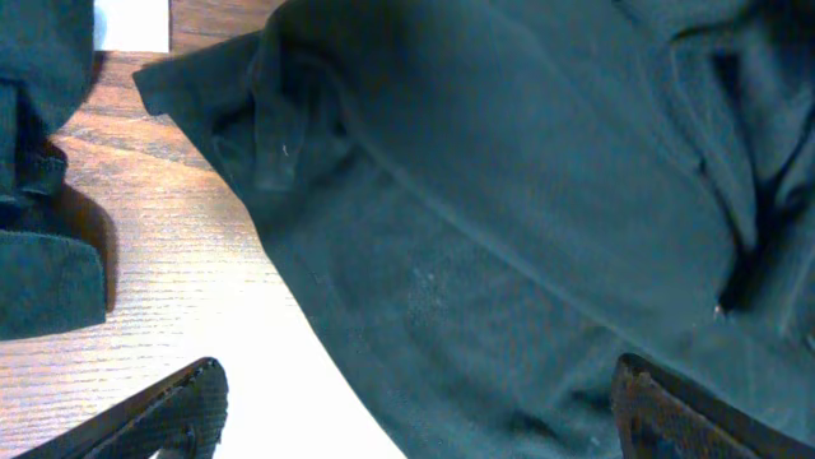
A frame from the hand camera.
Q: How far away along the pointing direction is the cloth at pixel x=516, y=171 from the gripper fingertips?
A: roughly 151 millimetres
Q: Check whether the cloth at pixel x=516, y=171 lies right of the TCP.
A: yes
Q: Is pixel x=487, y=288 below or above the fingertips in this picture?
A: above
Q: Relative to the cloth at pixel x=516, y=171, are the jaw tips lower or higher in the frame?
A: lower
